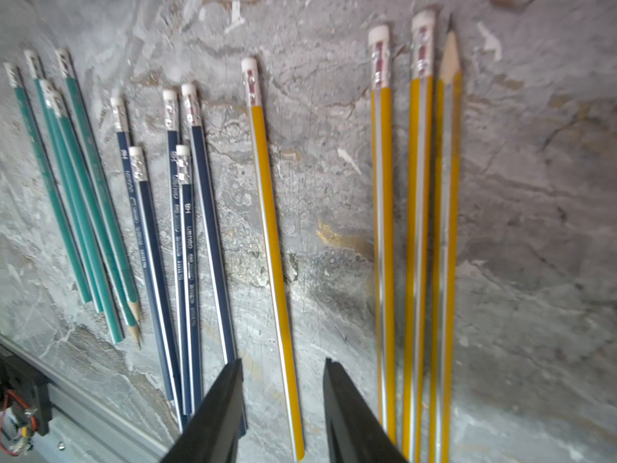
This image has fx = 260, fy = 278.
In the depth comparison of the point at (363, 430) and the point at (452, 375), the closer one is the point at (363, 430).
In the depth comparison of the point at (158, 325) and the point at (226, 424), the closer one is the point at (226, 424).
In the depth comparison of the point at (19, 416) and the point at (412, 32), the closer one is the point at (412, 32).
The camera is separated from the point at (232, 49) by 120 millimetres.
